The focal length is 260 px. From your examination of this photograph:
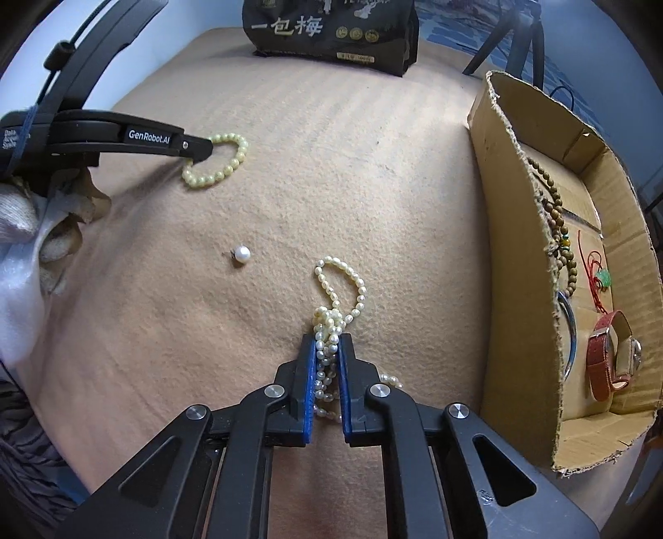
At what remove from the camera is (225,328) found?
0.410ft

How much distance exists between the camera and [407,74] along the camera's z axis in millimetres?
215

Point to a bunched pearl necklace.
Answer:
(337,285)

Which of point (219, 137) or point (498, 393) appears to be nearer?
point (498, 393)

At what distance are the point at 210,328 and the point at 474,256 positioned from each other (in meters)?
0.15

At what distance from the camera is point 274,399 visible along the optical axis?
0.239 ft

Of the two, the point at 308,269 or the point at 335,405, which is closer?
the point at 335,405

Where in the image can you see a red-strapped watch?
(609,356)

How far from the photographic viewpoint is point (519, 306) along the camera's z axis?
8.5 centimetres

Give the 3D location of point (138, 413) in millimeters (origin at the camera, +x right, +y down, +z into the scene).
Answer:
(-116, 85, 109)

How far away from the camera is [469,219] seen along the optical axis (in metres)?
0.14

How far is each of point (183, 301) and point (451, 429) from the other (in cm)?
14.3

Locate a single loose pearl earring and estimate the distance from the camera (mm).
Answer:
[242, 253], 135 mm

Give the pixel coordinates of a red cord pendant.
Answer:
(601, 277)

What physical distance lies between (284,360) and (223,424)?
5.5cm

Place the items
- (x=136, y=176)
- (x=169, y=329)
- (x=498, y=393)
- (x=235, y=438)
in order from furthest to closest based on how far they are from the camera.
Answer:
(x=136, y=176)
(x=169, y=329)
(x=498, y=393)
(x=235, y=438)

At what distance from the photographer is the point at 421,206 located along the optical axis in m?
0.14

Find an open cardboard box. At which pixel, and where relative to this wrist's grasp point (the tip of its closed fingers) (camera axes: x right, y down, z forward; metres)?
(509, 256), offset (0.087, -0.046, -0.030)

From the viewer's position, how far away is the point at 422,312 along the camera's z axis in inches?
4.82

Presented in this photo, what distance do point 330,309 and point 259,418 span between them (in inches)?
2.74

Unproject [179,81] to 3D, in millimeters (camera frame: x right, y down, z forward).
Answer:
(-218, -287, 249)

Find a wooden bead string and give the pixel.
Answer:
(557,223)

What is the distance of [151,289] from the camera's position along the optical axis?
0.14m
